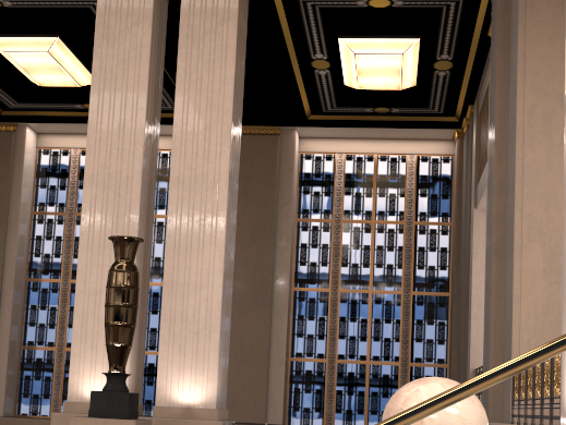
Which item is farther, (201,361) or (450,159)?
(450,159)

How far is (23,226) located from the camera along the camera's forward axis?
1875 cm

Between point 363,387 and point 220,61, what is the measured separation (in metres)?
8.34

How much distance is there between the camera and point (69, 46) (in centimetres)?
1508

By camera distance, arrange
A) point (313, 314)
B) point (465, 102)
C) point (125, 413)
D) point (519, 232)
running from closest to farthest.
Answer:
1. point (125, 413)
2. point (519, 232)
3. point (465, 102)
4. point (313, 314)

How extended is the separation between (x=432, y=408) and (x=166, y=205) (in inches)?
616

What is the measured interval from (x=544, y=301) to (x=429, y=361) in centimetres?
813

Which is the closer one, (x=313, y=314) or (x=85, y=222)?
(x=85, y=222)

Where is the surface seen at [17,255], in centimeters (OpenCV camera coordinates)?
(-511, 84, 1848)

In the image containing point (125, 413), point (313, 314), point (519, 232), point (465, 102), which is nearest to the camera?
point (125, 413)

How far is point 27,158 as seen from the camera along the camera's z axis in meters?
18.9

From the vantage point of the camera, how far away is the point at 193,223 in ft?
36.5

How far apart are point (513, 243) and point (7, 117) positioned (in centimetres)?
1179

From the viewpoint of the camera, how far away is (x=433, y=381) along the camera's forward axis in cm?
445

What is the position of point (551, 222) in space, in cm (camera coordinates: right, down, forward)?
(277, 11, 997)

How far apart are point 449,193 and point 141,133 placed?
8.45 metres

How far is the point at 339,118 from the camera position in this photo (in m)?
17.9

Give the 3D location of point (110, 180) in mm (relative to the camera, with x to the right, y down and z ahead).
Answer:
(-2023, -371, 11331)

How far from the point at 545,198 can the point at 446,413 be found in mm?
6150

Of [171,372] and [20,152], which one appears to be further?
[20,152]

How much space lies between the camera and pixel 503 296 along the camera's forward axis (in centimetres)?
1056

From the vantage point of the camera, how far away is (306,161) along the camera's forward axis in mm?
18750

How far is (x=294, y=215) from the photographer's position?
60.4ft
